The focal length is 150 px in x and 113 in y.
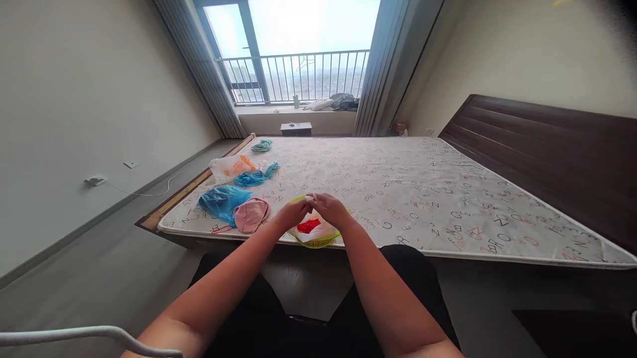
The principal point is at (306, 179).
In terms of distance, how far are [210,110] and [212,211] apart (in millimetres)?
2362

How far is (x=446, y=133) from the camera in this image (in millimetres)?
1556

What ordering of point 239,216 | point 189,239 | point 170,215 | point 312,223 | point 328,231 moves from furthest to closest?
point 189,239 > point 170,215 > point 239,216 > point 312,223 > point 328,231

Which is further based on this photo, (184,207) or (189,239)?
(189,239)

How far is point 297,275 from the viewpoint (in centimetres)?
89.2

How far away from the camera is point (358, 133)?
8.043ft

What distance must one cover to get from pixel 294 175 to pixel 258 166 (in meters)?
0.317

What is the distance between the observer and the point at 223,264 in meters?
0.313

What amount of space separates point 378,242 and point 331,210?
0.458 m

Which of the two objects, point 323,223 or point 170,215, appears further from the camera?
point 170,215

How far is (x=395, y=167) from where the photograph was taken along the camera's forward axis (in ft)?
3.973

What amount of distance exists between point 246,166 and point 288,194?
47.4 cm

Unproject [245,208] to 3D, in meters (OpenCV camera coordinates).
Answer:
(-0.310, 0.195, 0.789)

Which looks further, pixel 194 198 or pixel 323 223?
pixel 194 198

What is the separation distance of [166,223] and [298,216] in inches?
34.14

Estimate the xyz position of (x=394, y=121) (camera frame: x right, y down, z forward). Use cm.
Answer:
(133.8, -116.1, 234.0)

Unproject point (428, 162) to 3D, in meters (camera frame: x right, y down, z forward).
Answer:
(1.005, -0.190, 1.265)

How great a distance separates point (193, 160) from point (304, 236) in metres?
2.543

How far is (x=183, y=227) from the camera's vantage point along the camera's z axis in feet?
2.656

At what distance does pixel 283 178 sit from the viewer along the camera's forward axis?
112.2cm

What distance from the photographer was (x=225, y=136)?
2.734 metres

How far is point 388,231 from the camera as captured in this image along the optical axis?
724 mm

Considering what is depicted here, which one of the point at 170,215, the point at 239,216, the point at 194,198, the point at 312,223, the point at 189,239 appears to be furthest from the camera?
the point at 189,239
